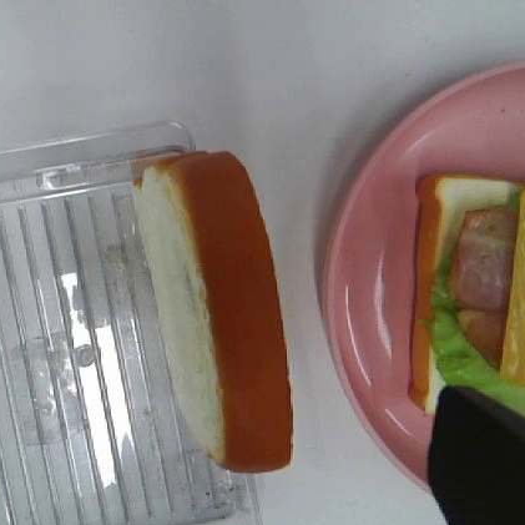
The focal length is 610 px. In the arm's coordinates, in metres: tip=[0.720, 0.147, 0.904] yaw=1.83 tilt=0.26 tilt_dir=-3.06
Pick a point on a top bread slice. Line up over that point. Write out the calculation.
Top bread slice: at (211, 312)
Going straight down, the gripper lands at: (160, 308)
Error right in the image ≈ 0.010 m
Error up in the image ≈ 0.017 m
Image right, in the arm's axes = (cos(yaw), sin(yaw)) = (cos(1.83), sin(1.83)) = (-0.256, 0.967)
Image up, in the arm's axes = (-sin(yaw), cos(yaw)) = (-0.967, -0.256)
Move = error right · image right + error up · image up = 0.010 · (-0.256, 0.967) + 0.017 · (-0.967, -0.256) = (-0.019, 0.005) m
Goal = tip + move = (0.720, 0.147) + (-0.019, 0.005) = (0.701, 0.152) m
Distance to move = √((-0.019)² + 0.005²) = 0.01965 m
Lined up already (within 0.02 m)? 0.01965 < 0.02, so yes
